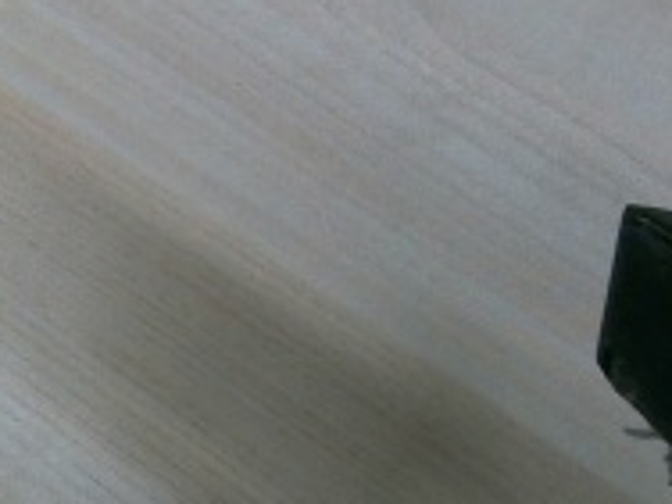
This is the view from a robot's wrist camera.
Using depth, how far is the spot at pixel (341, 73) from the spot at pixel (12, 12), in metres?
0.063 metres

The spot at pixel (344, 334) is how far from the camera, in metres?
0.134 metres

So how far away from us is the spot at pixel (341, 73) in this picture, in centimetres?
13.9 centimetres

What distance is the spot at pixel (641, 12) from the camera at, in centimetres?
14.4 centimetres

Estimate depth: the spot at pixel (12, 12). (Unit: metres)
0.136 metres

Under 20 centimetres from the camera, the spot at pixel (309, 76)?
Yep

